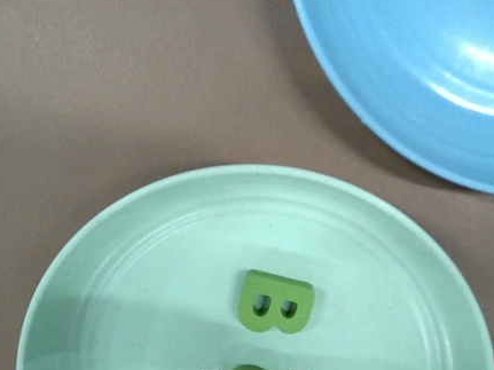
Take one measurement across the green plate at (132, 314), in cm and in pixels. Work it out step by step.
Physical size ≈ 18.2 cm
Edges: (32, 302), (485, 327)
Apparent size = √((485 − 32)² + (327 − 302)²) = 454 px
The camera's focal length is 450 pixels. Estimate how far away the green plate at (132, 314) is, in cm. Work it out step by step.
Depth = focal length × physical size ÷ apparent size = 450 × 18.2 ÷ 454 = 18.0 cm
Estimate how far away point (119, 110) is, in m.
0.187
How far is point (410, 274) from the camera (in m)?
0.187
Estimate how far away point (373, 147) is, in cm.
18.9
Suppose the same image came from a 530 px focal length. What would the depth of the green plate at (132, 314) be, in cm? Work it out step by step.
Depth = focal length × physical size ÷ apparent size = 530 × 18.2 ÷ 454 = 21.2 cm
